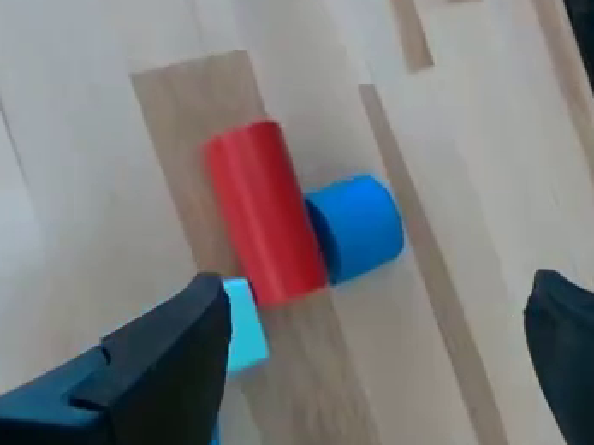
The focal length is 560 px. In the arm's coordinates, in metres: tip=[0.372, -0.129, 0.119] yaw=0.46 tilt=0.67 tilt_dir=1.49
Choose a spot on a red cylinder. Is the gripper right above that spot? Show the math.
Red cylinder: at (249, 166)
Going straight down, the gripper lands at: (257, 311)
Offset right in the image ≈ -0.007 m
Offset up in the image ≈ 0.048 m
Image right, in the arm's axes = (cos(yaw), sin(yaw)) = (cos(0.46), sin(0.46)) = (0.896, 0.444)
Image up, in the arm's axes = (-sin(yaw), cos(yaw)) = (-0.444, 0.896)
Move = offset right × image right + offset up × image up = -0.007 × (0.896, 0.444) + 0.048 × (-0.444, 0.896) = (-0.028, 0.040) m
Goal = tip + move = (0.372, -0.129) + (-0.028, 0.040) = (0.344, -0.089) m
Distance to move = √((-0.028)² + 0.040²) = 0.049 m
Lined up (within 0.02 m)? 0.049 ≥ 0.02, so no
